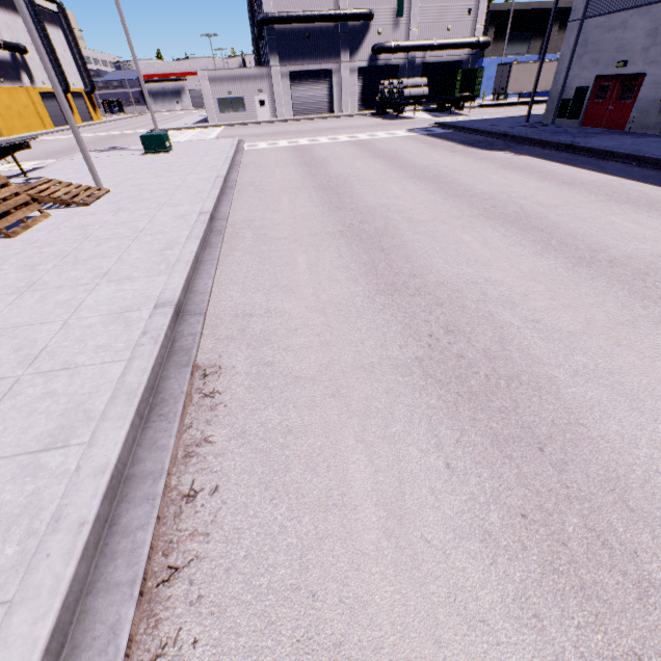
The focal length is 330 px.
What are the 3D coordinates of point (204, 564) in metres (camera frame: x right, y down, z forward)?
(-0.97, 1.80, 2.54)

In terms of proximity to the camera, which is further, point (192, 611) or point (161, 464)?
point (161, 464)

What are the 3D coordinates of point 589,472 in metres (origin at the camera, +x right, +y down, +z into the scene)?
(2.31, 1.27, 2.96)

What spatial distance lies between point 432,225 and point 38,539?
8575 millimetres

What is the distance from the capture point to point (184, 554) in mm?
2609

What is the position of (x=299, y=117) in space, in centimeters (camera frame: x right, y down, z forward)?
(-354, -2455, 3853)

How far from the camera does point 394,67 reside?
130 feet

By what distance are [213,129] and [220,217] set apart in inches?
1310

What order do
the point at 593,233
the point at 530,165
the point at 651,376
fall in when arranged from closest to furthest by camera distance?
the point at 651,376
the point at 593,233
the point at 530,165

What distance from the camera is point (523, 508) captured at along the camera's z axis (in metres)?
2.74

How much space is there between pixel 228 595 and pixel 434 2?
2075 inches

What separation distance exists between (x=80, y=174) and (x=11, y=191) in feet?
26.8

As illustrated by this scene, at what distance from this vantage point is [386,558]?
2.51 meters

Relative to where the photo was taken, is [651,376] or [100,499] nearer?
[100,499]

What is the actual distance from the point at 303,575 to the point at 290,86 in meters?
47.3

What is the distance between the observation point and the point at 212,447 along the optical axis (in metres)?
3.39

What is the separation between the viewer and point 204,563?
2.55m

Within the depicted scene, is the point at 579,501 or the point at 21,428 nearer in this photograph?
the point at 579,501

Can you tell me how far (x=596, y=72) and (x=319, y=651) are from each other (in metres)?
26.9

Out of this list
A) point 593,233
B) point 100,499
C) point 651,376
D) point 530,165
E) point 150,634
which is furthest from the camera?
point 530,165

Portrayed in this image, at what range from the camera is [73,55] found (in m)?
58.3

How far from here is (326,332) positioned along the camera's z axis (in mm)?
4891

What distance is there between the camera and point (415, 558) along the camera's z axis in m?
2.50
